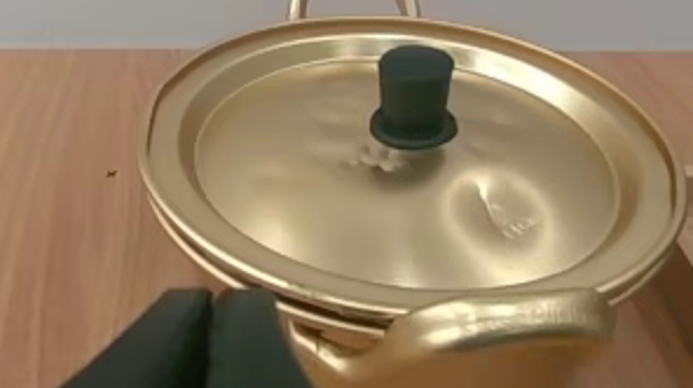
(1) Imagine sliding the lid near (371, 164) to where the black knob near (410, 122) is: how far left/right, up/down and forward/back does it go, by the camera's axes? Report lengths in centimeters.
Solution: Right 1.3 cm / up 1.2 cm / forward 0.8 cm
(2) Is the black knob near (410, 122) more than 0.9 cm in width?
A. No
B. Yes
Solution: B.
